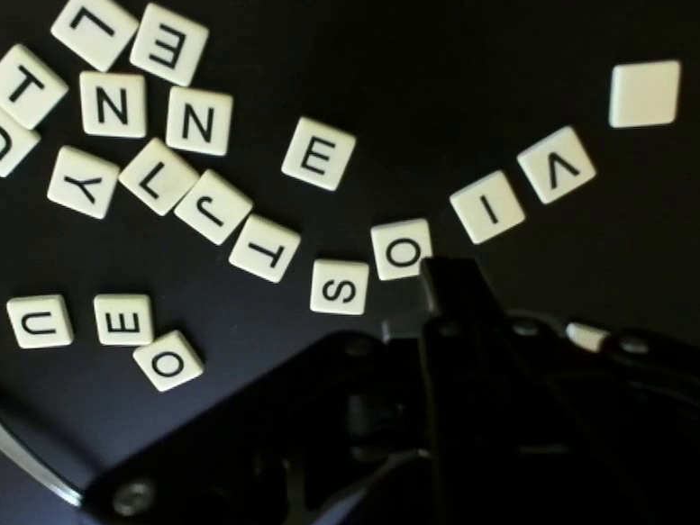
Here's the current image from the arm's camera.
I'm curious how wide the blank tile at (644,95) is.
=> about 21 millimetres
